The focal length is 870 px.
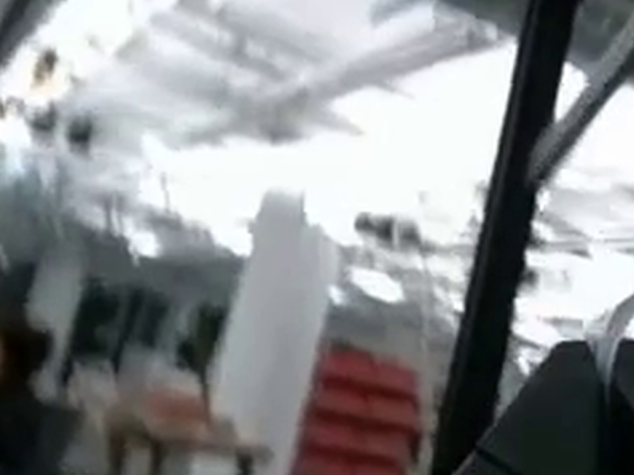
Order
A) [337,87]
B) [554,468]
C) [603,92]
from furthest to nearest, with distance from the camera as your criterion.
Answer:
[337,87], [603,92], [554,468]

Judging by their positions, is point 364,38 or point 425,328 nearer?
point 364,38

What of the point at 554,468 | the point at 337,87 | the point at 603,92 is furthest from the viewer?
the point at 337,87

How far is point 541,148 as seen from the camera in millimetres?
686

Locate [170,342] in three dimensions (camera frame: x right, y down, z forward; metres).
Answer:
(-0.706, 0.532, 4.712)

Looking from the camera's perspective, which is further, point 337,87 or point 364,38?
point 337,87

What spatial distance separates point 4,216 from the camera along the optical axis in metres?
4.804

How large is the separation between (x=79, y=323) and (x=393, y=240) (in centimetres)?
164.7

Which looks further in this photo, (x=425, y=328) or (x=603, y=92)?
(x=425, y=328)

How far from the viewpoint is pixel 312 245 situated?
4.723 metres

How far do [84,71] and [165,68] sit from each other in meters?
0.403

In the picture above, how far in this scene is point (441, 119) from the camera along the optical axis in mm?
4542

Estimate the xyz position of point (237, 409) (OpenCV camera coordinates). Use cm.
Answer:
(-34.9, 81.5, 432.9)

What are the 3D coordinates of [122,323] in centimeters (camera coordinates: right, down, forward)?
(-93.0, 42.9, 468.3)

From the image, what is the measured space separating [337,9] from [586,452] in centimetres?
390.1

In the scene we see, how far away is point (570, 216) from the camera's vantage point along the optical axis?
396.8 centimetres

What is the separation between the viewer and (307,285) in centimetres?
462.2

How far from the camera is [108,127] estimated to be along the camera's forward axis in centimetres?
503.6

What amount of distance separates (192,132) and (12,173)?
905mm

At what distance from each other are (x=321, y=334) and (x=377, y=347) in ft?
1.087

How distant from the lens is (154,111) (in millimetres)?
5084

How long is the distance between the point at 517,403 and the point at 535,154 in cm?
63.3

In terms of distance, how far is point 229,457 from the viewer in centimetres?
386.4
